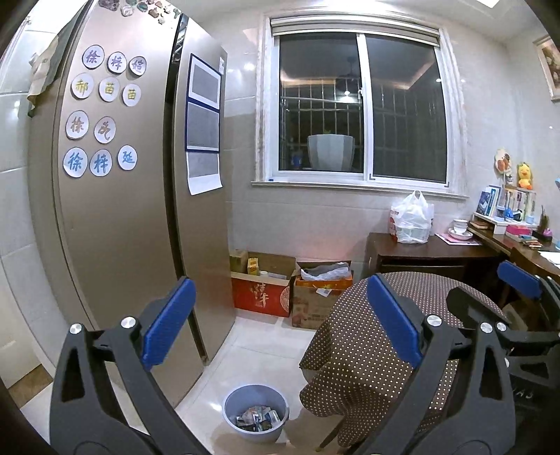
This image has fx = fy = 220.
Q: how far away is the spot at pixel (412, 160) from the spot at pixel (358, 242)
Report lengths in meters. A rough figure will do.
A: Somewhere around 0.72 m.
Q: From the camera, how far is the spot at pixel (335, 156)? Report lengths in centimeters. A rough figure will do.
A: Depth: 155 cm.
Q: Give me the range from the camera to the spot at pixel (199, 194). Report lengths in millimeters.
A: That's 920 mm.
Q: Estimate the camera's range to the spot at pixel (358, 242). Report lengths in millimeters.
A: It's roughly 1435 mm from the lens.
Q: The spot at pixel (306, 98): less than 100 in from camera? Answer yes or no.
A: Yes.
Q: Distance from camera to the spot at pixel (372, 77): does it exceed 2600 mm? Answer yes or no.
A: No.
